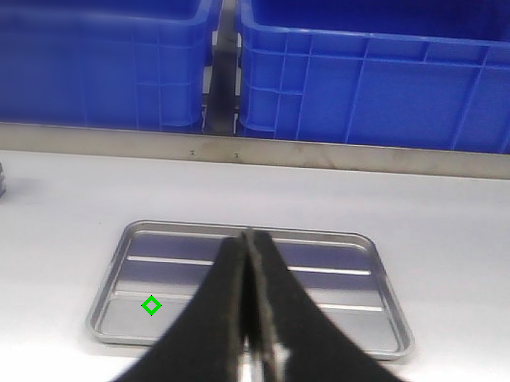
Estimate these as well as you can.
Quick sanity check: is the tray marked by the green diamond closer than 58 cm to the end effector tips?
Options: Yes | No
Yes

